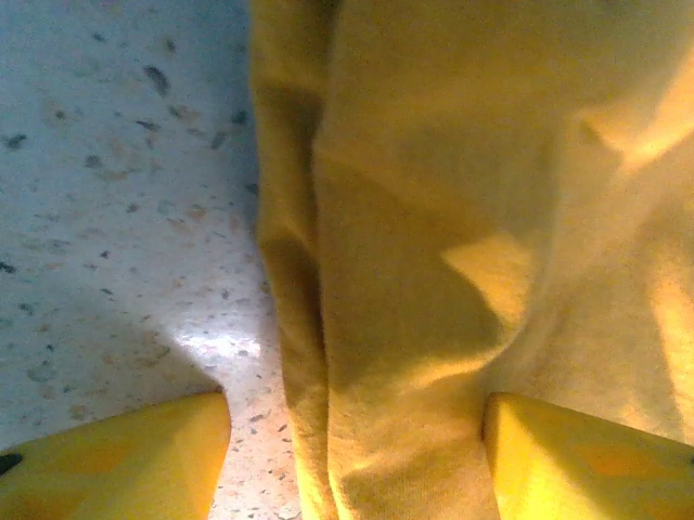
What distance is there between point 596,354 and point 272,243?
(A) 19 cm
(B) 9 cm
(B) 9 cm
Can you measure point 578,222 to point 486,49?
(A) 7 cm
(B) 12 cm
(C) 5 cm
(D) 20 cm
(C) 5 cm
Estimate the depth separation of point 596,354 relative to point 210,262.
(A) 3 cm
(B) 8 cm
(A) 3 cm
Estimate how far from the lens point 638,101 is.
(A) 5 cm
(B) 4 cm
(C) 8 cm
(D) 2 cm
(C) 8 cm
what depth is point 272,243 at
(A) 7 cm
(B) 11 cm
(A) 7 cm
